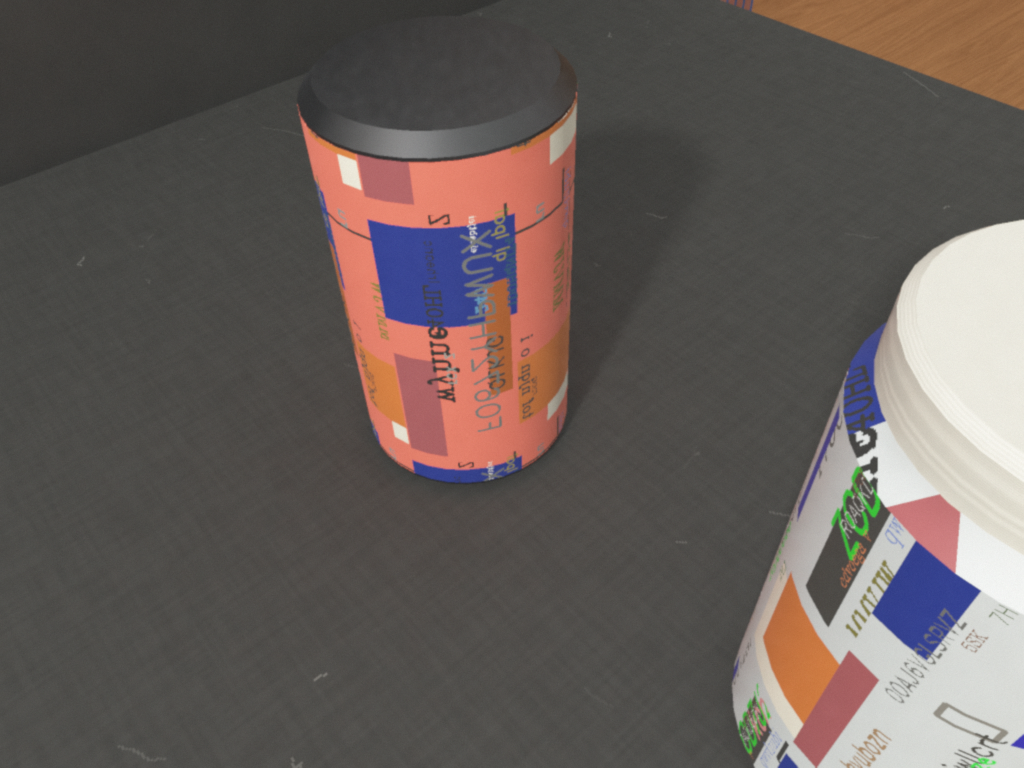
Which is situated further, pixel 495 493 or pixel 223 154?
pixel 223 154

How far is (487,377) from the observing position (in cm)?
22.0

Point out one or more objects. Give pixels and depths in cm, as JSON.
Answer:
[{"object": "can", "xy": [451, 234], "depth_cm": 18.4}]

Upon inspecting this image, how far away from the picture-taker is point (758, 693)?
180mm

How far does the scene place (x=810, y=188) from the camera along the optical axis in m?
0.365

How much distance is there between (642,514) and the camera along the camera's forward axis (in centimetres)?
24.8

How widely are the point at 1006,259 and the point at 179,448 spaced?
0.241 m

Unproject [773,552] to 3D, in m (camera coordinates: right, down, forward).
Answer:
(0.076, 0.049, 0.238)

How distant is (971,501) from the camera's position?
0.105 m

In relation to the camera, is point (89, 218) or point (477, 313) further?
point (89, 218)

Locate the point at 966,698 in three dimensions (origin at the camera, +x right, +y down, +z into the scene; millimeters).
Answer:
(68, 47, 122)

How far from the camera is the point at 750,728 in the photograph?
0.619ft

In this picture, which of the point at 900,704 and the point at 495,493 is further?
the point at 495,493

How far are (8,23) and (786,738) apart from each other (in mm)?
410

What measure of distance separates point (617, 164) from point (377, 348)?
0.207 metres

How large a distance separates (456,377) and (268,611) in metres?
0.086

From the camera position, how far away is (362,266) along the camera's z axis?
0.652 ft

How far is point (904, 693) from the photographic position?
131mm
